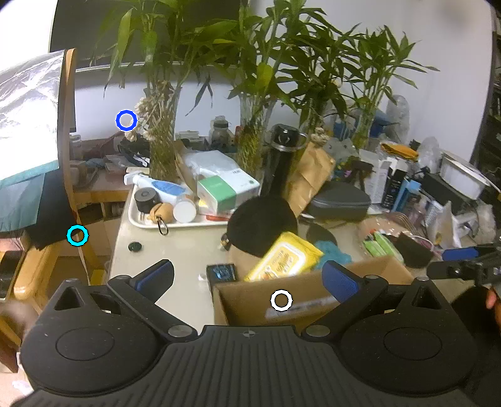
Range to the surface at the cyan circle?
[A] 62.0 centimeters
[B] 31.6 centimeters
[A] 62.0 centimeters
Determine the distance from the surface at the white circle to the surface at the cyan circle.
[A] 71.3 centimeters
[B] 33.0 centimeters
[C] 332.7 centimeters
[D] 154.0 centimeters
[A] 71.3 centimeters
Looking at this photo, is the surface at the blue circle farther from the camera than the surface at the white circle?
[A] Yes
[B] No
[A] Yes
